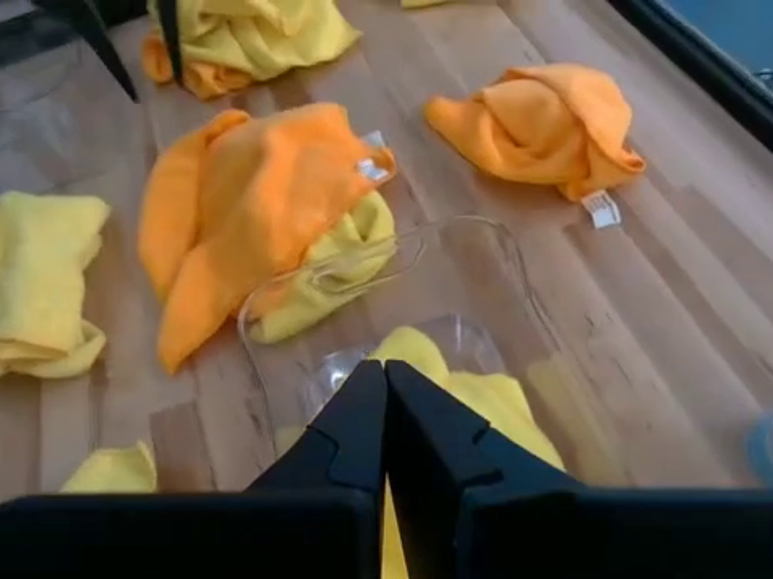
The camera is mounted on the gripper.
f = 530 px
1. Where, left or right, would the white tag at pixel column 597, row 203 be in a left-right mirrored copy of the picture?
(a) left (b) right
(a)
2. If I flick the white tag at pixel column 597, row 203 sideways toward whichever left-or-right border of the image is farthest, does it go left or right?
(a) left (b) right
(a)
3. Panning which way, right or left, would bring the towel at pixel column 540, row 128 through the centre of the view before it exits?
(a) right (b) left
(a)
